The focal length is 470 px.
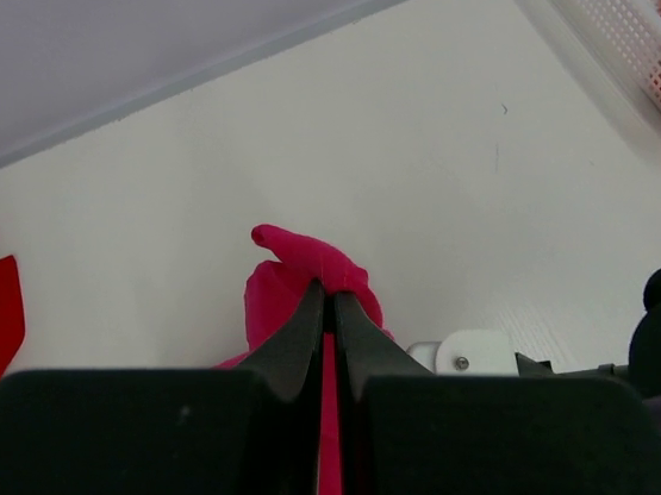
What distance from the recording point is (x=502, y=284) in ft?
1.649

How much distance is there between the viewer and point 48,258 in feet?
1.757

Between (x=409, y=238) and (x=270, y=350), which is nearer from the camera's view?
(x=270, y=350)

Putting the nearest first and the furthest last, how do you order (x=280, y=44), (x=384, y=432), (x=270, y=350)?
1. (x=384, y=432)
2. (x=270, y=350)
3. (x=280, y=44)

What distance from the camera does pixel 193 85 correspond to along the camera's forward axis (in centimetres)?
59.4

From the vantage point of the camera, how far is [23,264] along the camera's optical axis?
53.5cm

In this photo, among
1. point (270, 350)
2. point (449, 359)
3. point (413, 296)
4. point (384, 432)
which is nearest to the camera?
point (384, 432)

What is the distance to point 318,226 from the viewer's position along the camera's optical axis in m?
0.529

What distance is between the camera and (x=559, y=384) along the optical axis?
0.034m

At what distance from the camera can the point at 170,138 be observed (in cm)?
57.0

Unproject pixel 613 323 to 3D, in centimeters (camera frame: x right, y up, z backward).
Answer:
(29.9, -8.0, -48.7)

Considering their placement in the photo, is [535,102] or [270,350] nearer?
[270,350]

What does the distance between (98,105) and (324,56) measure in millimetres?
292

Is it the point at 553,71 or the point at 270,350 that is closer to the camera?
the point at 270,350

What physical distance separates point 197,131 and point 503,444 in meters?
0.589

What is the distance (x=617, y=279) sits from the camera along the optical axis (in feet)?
1.637

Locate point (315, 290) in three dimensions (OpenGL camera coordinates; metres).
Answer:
(-0.004, -0.012, -0.133)

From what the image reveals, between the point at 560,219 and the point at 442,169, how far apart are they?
0.143 m

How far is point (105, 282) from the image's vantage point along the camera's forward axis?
52.4 cm

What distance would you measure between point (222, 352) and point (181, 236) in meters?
0.141

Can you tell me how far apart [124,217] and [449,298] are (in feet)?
1.248

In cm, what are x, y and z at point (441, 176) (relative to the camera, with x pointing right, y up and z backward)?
(12.9, 8.2, -53.9)

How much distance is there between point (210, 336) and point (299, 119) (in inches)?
10.81
